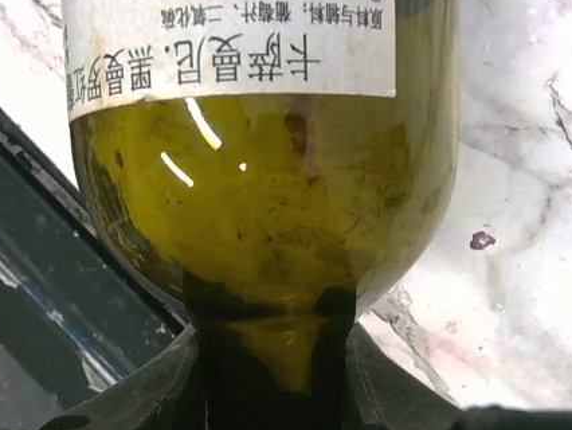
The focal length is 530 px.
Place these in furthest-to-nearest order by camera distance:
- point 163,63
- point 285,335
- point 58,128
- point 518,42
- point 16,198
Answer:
point 16,198, point 58,128, point 518,42, point 285,335, point 163,63

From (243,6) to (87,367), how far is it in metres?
0.31

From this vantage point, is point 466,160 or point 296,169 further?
point 466,160

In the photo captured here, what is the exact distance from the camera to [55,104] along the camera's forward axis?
28.4 cm

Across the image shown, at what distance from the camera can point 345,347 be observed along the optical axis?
0.11 m

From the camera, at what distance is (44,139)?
29.5 cm

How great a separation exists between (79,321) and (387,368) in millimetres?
274

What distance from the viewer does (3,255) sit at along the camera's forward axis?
33.7 centimetres

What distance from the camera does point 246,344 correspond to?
0.10 m

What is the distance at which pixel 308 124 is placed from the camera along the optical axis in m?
0.08

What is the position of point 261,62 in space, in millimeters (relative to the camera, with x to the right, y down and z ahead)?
(-3, -22, 77)

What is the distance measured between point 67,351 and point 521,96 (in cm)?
30.0

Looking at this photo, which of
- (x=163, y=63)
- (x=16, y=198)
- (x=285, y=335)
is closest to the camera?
(x=163, y=63)

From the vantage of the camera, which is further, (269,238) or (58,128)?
(58,128)

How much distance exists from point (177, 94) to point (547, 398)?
8.30 inches

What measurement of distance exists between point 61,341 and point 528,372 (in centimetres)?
27.7

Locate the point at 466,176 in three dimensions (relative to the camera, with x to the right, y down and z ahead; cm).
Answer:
(7.1, -1.5, 20.6)

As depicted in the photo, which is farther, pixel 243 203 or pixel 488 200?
pixel 488 200

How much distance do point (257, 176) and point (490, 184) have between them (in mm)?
149

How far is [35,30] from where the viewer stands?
0.28 metres

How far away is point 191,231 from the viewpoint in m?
0.09

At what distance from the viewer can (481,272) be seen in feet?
0.70

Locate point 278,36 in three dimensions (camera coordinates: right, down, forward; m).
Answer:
(-0.001, -0.025, 0.077)
